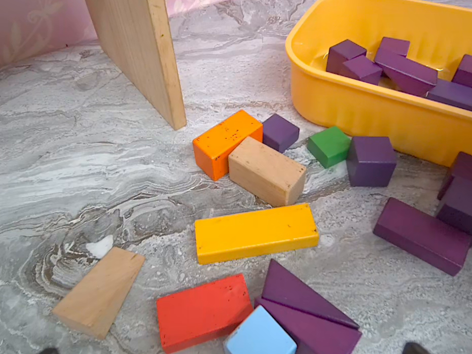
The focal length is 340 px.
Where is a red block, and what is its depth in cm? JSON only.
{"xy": [203, 313], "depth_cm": 21.9}
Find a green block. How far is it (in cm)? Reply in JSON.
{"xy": [328, 143], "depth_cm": 30.8}
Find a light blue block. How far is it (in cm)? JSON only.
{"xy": [260, 348], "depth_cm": 19.0}
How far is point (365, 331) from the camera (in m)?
0.221
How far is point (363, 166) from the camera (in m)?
0.275
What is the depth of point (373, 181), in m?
0.287
